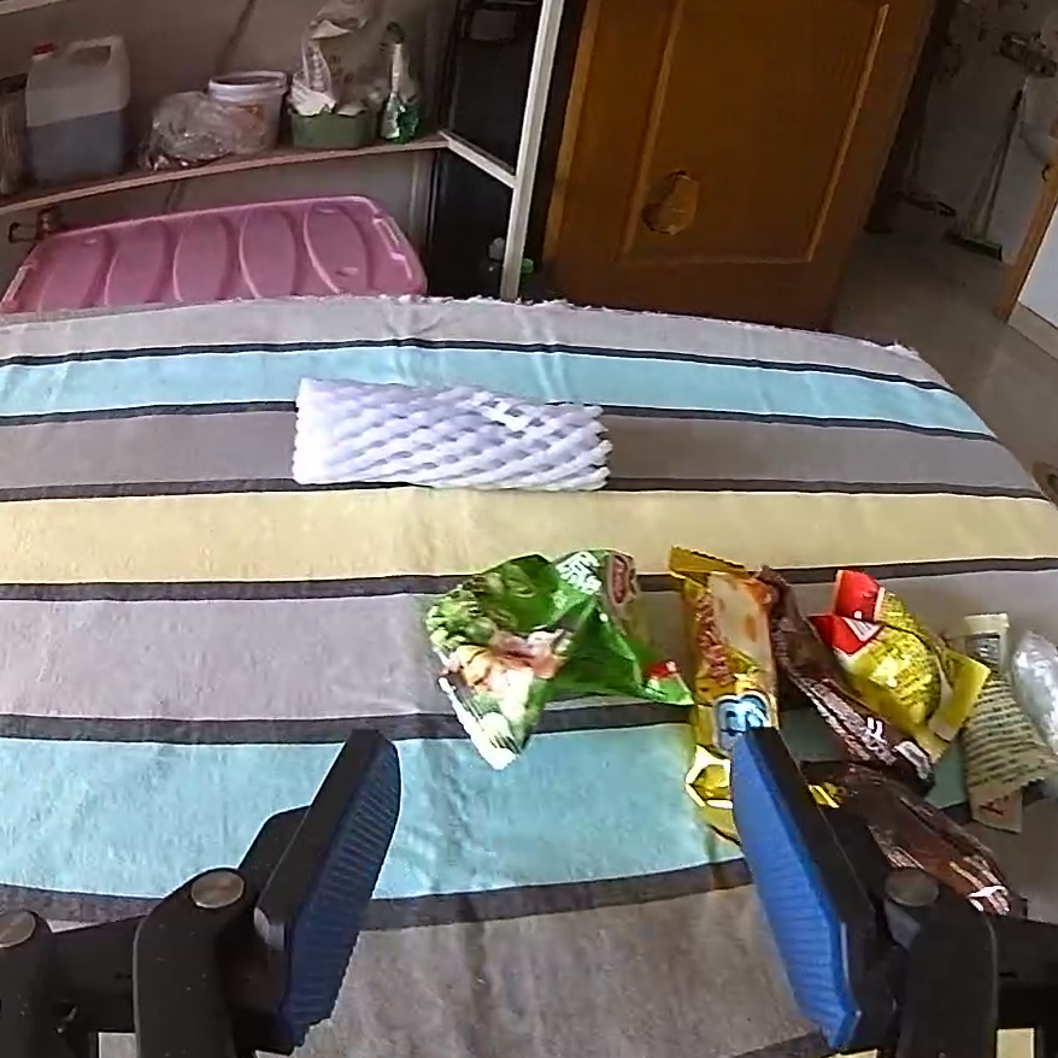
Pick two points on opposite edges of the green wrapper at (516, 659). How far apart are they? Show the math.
Real size ~ 5.2 cm
Endpoints: (441, 685), (636, 619)
Size in pixels = sqrt((636 - 441)**2 + (685 - 619)**2) = 206 px
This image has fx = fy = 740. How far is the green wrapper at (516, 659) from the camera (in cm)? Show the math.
Distance from the camera = focal length * real size / size in pixels = 740 * 5.2 / 206 = 18.7 cm
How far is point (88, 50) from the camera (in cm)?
69.4
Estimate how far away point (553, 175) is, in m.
1.084
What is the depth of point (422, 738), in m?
0.190
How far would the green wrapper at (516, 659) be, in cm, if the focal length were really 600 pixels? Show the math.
Distance from the camera = focal length * real size / size in pixels = 600 * 5.2 / 206 = 15.1 cm
